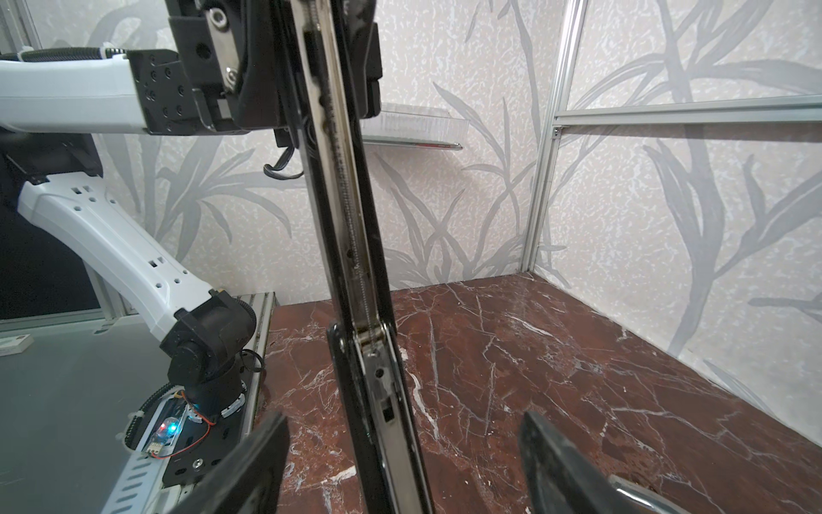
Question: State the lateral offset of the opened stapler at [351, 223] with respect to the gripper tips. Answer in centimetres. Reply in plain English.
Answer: Probably 1.8 cm to the left.

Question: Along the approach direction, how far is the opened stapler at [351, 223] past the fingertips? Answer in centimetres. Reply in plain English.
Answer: Something like 4.8 cm.

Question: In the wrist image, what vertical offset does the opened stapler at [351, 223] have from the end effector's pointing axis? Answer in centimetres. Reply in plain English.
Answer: A correction of 4.7 cm up.

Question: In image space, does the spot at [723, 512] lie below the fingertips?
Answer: Yes.

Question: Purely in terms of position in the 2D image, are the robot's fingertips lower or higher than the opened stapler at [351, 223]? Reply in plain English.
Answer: In the 2D image, the robot's fingertips appear lower than the opened stapler at [351, 223].

